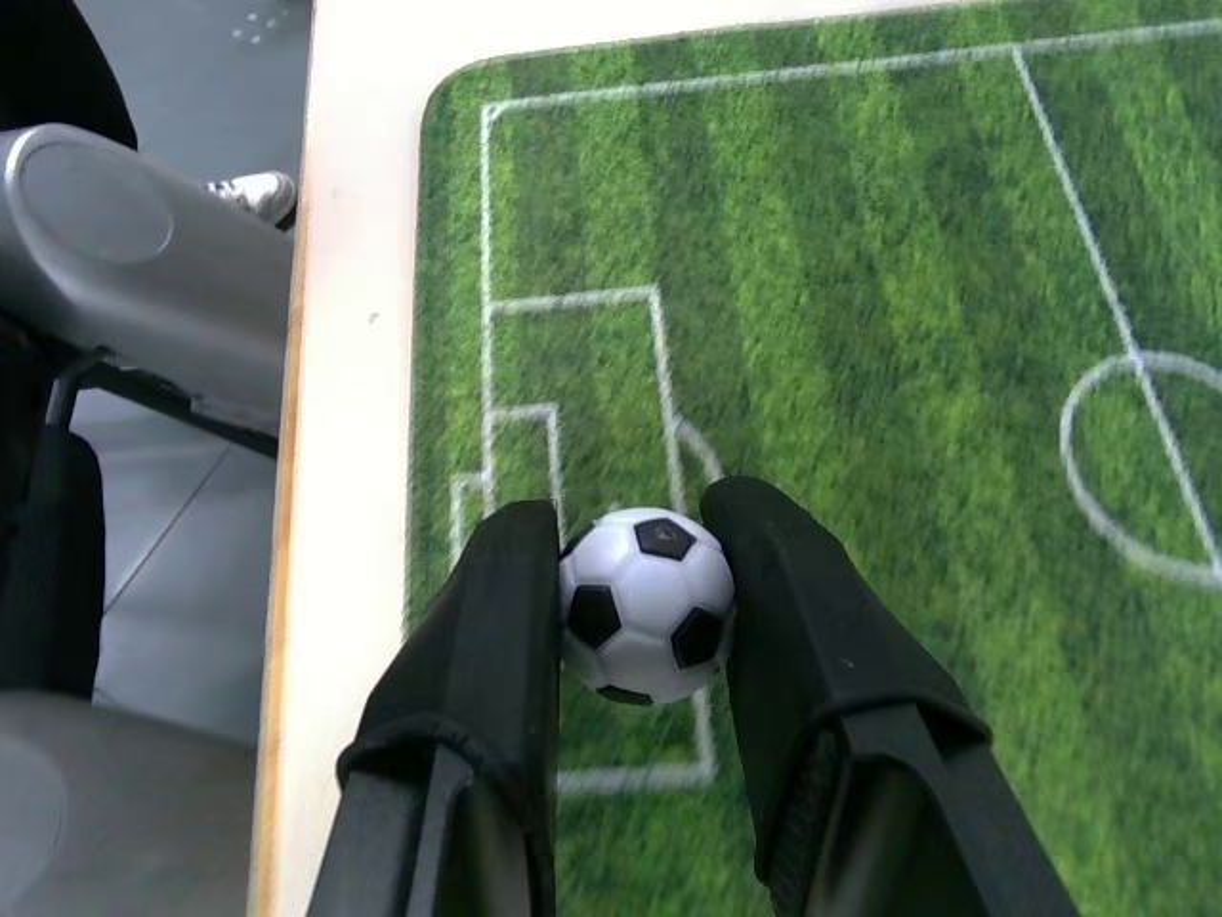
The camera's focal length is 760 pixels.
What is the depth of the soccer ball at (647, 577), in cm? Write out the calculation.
True size ≈ 2.2 cm
Edge pixels: (647, 509), (647, 703)
Size in the image = 703 - 509 = 194 px
Distance from the camera = focal length · true size / size in the image = 760 · 2.2 / 194 = 8.6 cm
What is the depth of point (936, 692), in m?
0.06
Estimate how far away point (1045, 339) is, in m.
0.13
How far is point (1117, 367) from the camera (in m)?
0.13
